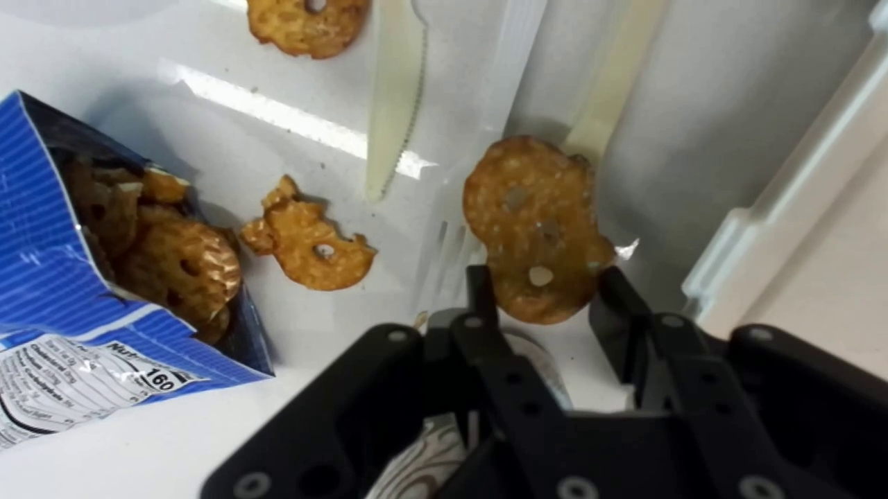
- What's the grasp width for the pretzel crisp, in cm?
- Around 3.6 cm
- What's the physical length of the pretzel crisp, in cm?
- Around 6.1 cm
